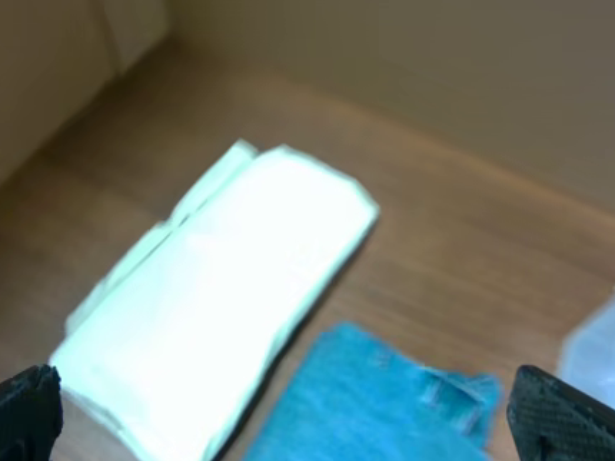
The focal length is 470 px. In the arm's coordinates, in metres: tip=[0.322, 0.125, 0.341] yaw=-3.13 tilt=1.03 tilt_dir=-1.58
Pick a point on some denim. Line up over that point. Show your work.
Denim: pixel (378, 417)
Where the gripper would land: below the image
Offset right in the image: about 0.088 m
Offset up in the image: about 0.051 m
Image right, in the arm's axes = (cos(yaw), sin(yaw)) = (cos(-3.13), sin(-3.13)) = (-1.000, -0.012)
Image up, in the arm's axes = (-sin(yaw), cos(yaw)) = (0.012, -1.000)
Move = offset right * image right + offset up * image up = 0.088 * (-1.000, -0.012) + 0.051 * (0.012, -1.000) = (-0.087, -0.052) m
New position = tip + move = (0.322, 0.125) + (-0.087, -0.052) = (0.235, 0.073) m
Distance to move = sqrt((-0.087)^2 + (-0.052)^2) = 0.101 m
Lined up already (within 0.02 m)? 0.101 >= 0.02, so no
